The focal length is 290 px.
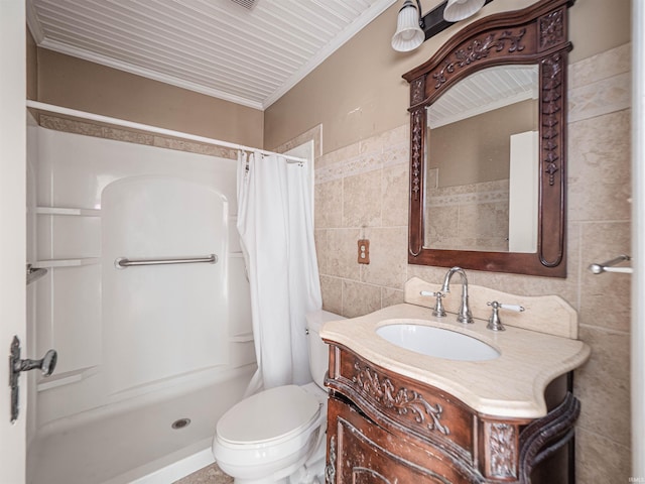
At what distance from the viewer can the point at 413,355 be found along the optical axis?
76 cm

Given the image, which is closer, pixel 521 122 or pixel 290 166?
pixel 521 122

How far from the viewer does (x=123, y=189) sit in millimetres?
1945

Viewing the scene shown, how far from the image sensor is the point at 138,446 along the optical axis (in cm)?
160

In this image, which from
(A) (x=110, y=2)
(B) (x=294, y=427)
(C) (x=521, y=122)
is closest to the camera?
(C) (x=521, y=122)

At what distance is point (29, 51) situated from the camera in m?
1.58

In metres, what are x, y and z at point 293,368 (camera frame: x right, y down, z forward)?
(-0.18, 0.81, 1.84)

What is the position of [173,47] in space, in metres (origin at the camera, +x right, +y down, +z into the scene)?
(-0.96, -1.25, 1.86)

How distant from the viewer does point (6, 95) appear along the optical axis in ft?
1.85

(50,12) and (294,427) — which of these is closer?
(294,427)

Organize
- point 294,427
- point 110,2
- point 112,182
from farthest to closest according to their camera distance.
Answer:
1. point 112,182
2. point 110,2
3. point 294,427

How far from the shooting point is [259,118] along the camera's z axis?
2.61 m

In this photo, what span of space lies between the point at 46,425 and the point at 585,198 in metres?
2.77

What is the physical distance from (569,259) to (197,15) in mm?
2076

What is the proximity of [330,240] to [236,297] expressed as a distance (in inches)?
41.0

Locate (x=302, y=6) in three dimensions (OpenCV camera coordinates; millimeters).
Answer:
(-104, -1250, 1534)

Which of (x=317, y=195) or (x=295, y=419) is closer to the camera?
(x=295, y=419)

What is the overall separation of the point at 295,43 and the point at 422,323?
180cm

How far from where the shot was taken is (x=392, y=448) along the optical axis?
0.75m

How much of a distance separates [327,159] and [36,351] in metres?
2.00

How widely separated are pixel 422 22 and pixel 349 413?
1.59 metres

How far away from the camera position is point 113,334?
6.29 feet

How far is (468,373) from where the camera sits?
2.13ft
